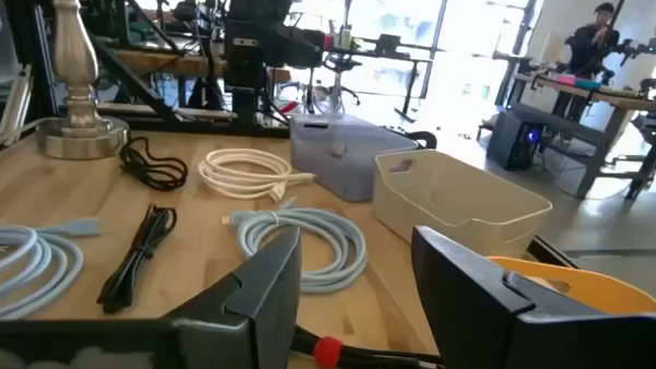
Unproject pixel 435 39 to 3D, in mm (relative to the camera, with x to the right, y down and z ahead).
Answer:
(1328, -1786, 4364)

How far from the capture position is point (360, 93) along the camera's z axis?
4826 mm

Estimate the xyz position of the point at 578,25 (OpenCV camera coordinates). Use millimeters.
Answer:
(2487, -1576, 3474)

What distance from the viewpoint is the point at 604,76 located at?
10.947 feet

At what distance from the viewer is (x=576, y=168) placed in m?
3.355

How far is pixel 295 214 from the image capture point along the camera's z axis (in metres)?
0.443

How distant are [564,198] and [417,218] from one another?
122.78 inches

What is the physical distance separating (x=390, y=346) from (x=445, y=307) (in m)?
0.235

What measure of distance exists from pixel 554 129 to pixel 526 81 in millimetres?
579

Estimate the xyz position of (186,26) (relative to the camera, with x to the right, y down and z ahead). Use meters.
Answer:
(-0.781, -0.872, 1.957)

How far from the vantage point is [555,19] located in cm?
360.2

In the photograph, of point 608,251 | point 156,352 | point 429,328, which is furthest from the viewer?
point 608,251

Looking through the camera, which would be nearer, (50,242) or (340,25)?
(50,242)

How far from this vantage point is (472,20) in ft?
13.886

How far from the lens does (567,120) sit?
3.123 m

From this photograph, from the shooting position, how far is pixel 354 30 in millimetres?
4448

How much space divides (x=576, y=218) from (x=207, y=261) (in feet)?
9.693

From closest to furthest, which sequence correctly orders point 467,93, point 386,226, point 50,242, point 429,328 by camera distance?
1. point 429,328
2. point 50,242
3. point 386,226
4. point 467,93

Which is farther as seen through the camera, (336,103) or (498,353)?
(336,103)

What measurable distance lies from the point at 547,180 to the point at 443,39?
216.6cm

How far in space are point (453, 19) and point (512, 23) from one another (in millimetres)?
677

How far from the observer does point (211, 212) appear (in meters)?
0.451

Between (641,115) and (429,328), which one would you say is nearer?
(429,328)
